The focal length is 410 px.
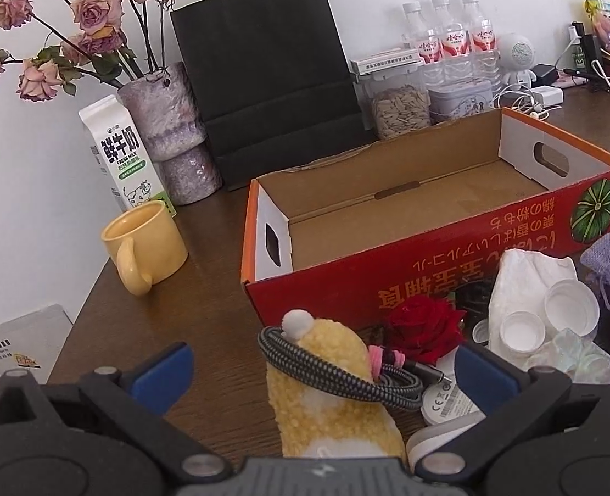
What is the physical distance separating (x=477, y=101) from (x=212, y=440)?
2.157 feet

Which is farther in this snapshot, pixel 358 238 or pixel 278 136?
pixel 278 136

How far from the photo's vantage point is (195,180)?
0.70 m

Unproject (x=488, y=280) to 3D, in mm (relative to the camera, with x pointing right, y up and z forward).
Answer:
(132, -24, 274)

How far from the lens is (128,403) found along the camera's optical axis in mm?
79

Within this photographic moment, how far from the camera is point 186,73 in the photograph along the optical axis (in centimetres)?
63.1

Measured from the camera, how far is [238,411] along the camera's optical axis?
280 millimetres

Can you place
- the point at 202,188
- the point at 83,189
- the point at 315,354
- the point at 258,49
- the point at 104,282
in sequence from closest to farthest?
the point at 315,354 → the point at 104,282 → the point at 258,49 → the point at 202,188 → the point at 83,189

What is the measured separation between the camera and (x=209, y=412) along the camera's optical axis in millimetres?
287

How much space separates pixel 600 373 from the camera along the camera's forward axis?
0.491ft

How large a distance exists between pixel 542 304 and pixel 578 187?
11.0cm

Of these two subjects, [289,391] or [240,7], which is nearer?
[289,391]

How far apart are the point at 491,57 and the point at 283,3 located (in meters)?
0.41

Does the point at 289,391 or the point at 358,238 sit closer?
the point at 289,391

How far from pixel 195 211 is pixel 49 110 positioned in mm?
413

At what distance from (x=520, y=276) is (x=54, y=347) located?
1.15 metres

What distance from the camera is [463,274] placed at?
29.3 centimetres

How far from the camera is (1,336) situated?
37.17 inches

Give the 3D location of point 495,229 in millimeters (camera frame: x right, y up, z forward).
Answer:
(138, 13, 275)

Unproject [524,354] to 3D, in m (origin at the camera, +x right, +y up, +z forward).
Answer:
(0.128, -0.063, 0.211)

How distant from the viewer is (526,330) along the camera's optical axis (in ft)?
0.73

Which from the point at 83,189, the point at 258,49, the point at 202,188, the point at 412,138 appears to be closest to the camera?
the point at 412,138
